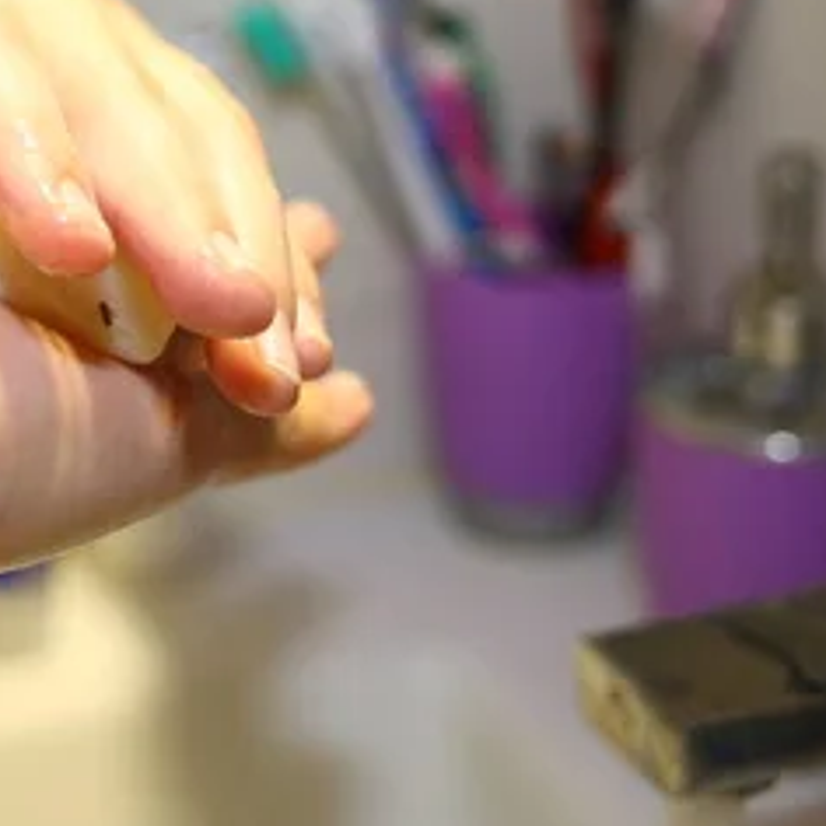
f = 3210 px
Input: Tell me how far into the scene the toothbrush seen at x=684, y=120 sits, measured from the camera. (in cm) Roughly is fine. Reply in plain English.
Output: The depth is 123 cm.
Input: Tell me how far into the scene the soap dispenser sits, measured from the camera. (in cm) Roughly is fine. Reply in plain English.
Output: The depth is 108 cm.
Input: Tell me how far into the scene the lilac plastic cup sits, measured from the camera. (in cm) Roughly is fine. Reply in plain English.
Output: The depth is 119 cm.
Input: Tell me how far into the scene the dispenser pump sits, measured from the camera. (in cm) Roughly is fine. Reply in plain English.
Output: The depth is 108 cm.
